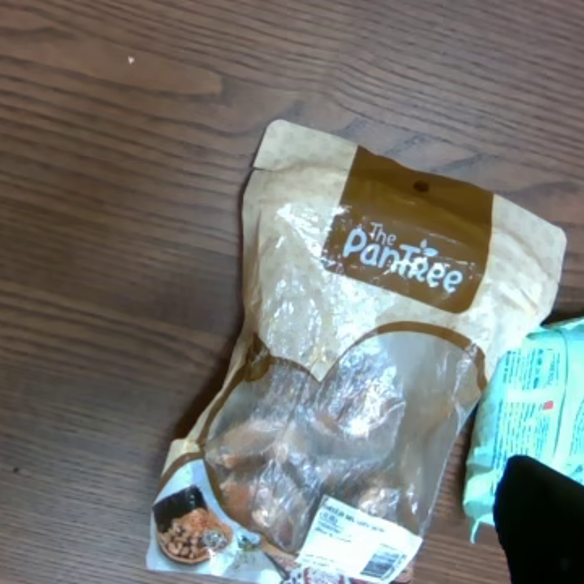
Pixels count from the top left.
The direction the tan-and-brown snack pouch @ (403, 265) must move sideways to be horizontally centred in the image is left.
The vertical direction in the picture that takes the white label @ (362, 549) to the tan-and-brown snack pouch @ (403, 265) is up.
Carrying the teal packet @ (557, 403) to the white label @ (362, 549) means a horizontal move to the left in the frame.
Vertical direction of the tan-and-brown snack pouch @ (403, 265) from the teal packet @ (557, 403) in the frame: up
